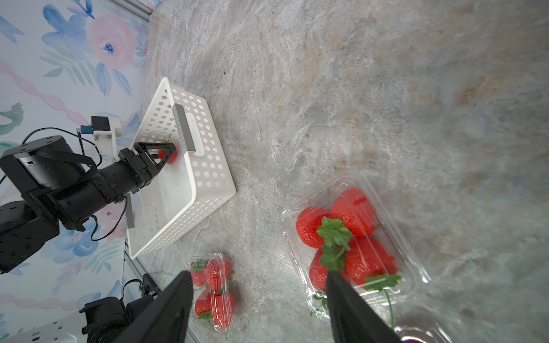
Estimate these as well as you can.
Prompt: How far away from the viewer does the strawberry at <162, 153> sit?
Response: ~17.0 inches.

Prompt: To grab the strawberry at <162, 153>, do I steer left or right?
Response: Left.

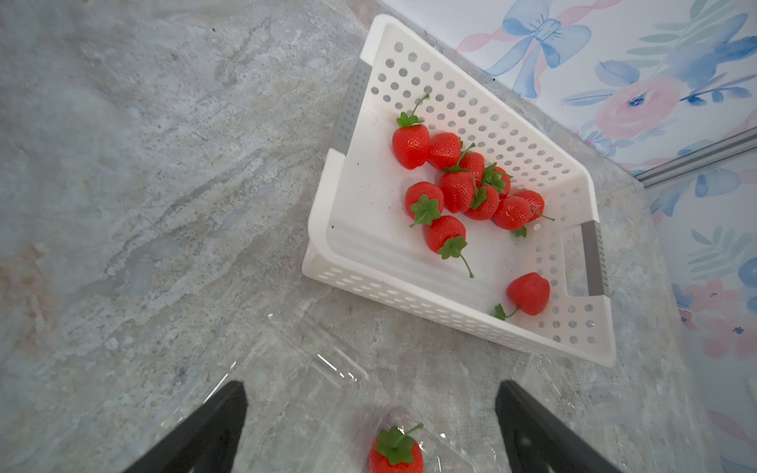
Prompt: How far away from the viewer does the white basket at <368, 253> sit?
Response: ~9.6 inches.

